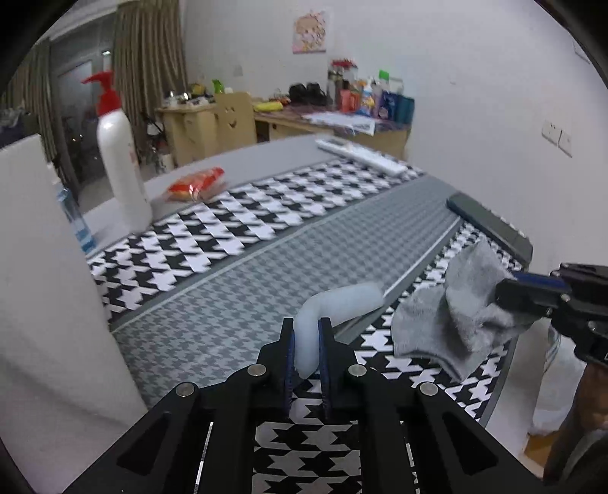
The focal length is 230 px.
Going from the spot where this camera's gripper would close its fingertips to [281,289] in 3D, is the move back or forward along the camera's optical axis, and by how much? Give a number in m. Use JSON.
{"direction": "forward", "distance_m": 0.050}

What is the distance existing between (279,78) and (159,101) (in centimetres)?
230.0

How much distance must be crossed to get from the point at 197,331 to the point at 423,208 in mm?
302

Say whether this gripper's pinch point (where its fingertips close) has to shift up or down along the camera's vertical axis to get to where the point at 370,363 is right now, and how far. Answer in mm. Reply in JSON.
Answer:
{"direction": "down", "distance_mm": 30}

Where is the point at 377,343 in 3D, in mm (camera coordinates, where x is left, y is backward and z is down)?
(-49, -150, 54)

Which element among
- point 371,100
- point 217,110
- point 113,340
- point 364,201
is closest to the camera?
point 113,340

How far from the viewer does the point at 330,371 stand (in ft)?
0.263

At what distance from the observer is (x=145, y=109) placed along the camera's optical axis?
2.140 metres

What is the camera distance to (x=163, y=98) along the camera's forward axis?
220.8 centimetres

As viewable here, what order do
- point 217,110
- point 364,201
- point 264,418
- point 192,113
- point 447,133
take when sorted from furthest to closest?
point 192,113
point 217,110
point 447,133
point 364,201
point 264,418

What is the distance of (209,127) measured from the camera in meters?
1.328

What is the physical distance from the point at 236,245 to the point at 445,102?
108.0cm

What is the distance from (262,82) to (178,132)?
3.333ft

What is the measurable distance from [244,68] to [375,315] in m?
2.219

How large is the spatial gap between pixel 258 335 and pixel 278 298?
0.034 m

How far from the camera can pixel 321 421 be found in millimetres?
112

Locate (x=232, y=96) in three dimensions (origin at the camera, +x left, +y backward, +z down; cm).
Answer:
(32.6, -80.6, -74.8)

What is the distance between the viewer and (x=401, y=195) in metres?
0.310

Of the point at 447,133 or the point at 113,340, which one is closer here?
the point at 113,340

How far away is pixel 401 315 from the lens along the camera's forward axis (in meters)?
0.157

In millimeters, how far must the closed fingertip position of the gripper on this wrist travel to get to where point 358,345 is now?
45

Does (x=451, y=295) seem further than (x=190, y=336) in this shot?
No

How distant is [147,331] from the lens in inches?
5.62

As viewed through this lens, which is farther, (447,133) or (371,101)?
(371,101)

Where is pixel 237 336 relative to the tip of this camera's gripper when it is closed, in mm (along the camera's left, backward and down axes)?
(46, -19, 14)

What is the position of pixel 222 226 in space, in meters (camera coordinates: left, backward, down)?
(0.088, -0.235, -0.040)

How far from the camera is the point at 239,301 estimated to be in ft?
0.559
